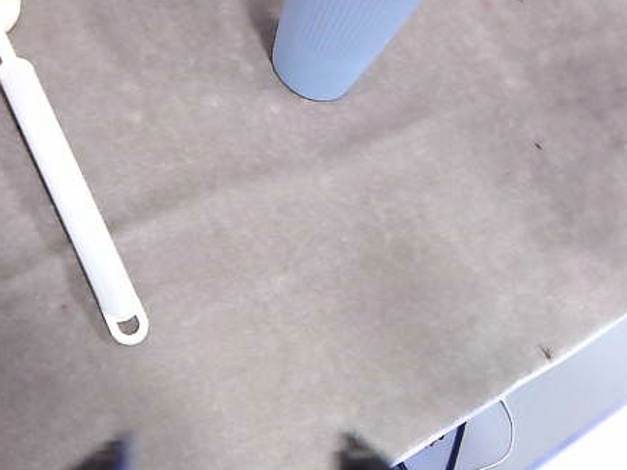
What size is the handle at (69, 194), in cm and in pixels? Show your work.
Real size ≈ 16.8 cm
Edges: (7, 56), (136, 342)
Size in pixels = √((136 - 7)² + (342 - 56)²) = 314 px
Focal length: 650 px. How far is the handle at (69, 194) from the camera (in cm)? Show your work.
Distance = focal length · real size / size in pixels = 650 · 16.8 / 314 = 34.8 cm
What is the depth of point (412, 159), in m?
0.42
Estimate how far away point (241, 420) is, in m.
0.32
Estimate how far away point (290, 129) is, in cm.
40.8
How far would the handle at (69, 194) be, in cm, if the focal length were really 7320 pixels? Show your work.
Distance = focal length · real size / size in pixels = 7320 · 16.8 / 314 = 391.6 cm
